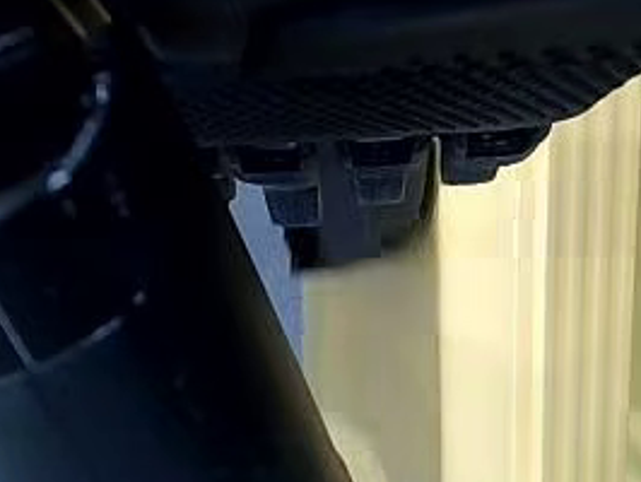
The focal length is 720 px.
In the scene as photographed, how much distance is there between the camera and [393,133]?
9.3cm

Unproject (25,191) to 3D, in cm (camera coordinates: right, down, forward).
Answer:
(-2.0, -0.3, 5.1)

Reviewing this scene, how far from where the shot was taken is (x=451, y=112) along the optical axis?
0.085 meters

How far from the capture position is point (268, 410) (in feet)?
0.202

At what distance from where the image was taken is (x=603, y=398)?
32.2 cm

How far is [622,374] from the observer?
0.325m

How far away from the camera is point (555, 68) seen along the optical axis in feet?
0.236

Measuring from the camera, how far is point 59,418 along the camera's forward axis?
0.177ft

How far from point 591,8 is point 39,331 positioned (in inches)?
1.90

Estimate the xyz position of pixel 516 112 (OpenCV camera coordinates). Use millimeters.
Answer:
(22, -14, 84)

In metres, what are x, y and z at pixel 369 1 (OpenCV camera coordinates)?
(0.004, -0.017, 0.059)

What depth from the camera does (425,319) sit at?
0.433 m

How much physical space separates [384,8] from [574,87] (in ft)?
0.088

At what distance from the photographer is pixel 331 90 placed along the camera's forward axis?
7.7 cm
